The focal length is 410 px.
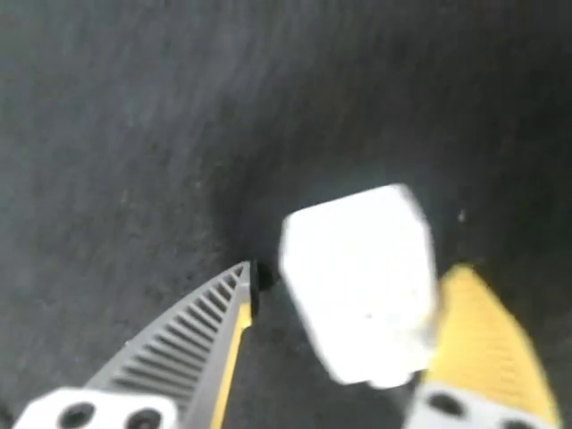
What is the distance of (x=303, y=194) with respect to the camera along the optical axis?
103 mm

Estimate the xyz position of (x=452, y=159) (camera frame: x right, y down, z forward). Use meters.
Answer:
(0.042, -0.012, 0.098)

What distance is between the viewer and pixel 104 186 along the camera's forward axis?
0.10 m

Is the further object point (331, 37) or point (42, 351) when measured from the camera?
point (42, 351)

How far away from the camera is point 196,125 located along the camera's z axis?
0.313 ft

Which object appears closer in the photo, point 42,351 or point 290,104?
point 290,104

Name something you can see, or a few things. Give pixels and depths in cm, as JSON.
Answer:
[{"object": "socket", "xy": [357, 277], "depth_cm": 10.2}]

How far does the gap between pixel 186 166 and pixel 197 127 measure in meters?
0.01

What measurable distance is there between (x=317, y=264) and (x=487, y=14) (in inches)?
2.62

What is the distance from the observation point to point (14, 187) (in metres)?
0.10

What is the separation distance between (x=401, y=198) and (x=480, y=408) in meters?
0.05

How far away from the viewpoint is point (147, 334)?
0.299ft

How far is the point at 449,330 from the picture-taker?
3.64 inches

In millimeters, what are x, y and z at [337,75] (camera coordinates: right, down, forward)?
(13, -30, 90)

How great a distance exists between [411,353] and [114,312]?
0.08 m

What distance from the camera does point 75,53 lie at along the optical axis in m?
0.09

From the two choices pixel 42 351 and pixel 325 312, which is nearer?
pixel 325 312

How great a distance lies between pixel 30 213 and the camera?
4.18 inches
